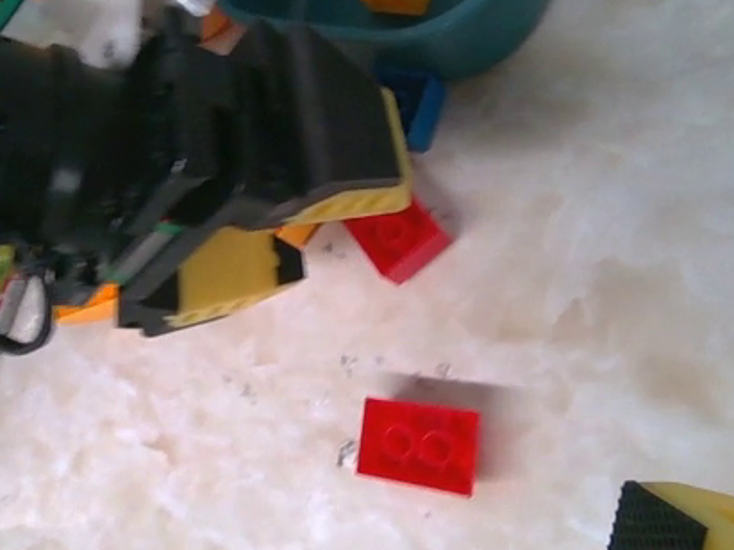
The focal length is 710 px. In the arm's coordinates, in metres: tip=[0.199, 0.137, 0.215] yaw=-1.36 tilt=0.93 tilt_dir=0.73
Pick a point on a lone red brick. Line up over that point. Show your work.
Lone red brick: at (418, 445)
Where the gripper would land: (585, 493)
Offset right in the picture ≈ -0.055 m
Offset up in the picture ≈ 0.018 m
Picture right, in the arm's axes = (cos(yaw), sin(yaw)) = (cos(-1.36), sin(-1.36)) = (0.209, -0.978)
Picture up, in the arm's axes = (-sin(yaw), cos(yaw)) = (0.978, 0.209)
Move = offset right × picture right + offset up × picture up = -0.055 × (0.209, -0.978) + 0.018 × (0.978, 0.209) = (0.006, 0.058) m
Target = tip + move = (0.199, 0.137) + (0.006, 0.058) = (0.205, 0.195) m
Length of the move = √(0.006² + 0.058²) = 0.058 m
Lined up already (within 0.02 m)? 0.058 ≥ 0.02, so no
